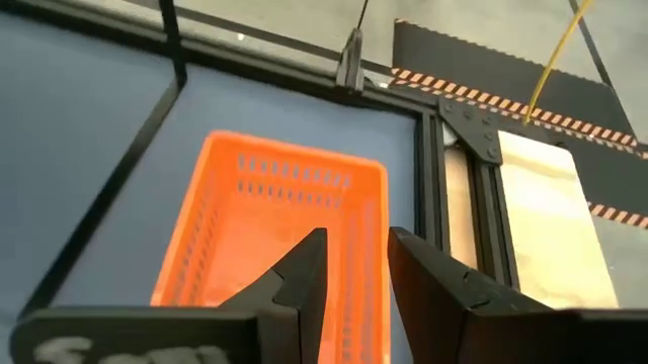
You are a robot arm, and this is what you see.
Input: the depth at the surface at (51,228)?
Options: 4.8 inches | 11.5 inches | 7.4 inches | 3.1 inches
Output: 7.4 inches
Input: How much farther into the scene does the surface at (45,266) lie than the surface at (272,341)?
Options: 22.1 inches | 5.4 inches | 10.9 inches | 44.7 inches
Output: 5.4 inches
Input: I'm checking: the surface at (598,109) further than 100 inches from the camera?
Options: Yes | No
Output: No
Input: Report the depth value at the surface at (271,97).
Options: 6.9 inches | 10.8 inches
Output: 10.8 inches
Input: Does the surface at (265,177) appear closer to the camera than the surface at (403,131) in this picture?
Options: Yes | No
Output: Yes
